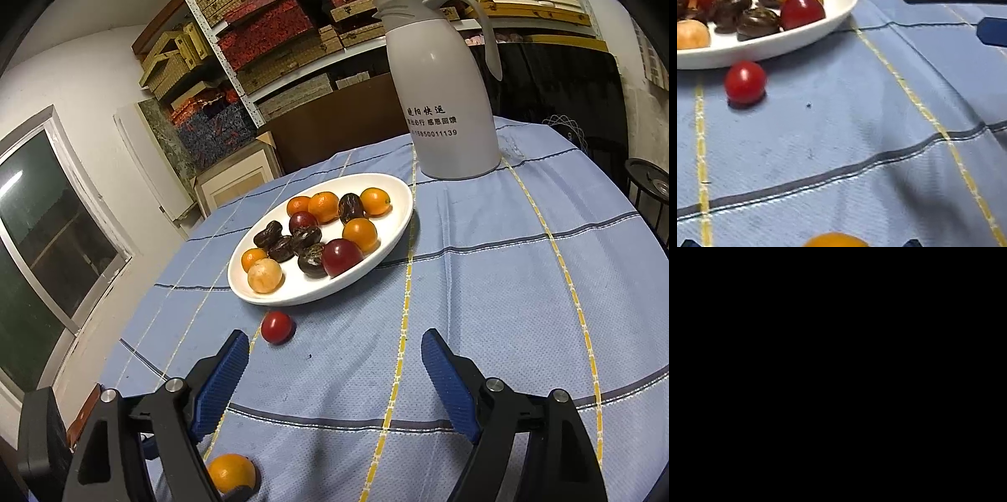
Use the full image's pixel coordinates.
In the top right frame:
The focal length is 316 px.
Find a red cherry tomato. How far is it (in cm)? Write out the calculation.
Pixel: (744, 81)
Endpoints: (740, 61), (751, 106)
Size in the image = sqrt((751 - 740)**2 + (106 - 61)**2) = 46 px
Actual size ~ 3.2 cm
Depth = focal length * actual size / size in the image = 316 * 3.2 / 46 = 22.0 cm
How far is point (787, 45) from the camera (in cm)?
22.6
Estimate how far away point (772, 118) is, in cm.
21.0
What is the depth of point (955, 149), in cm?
18.8
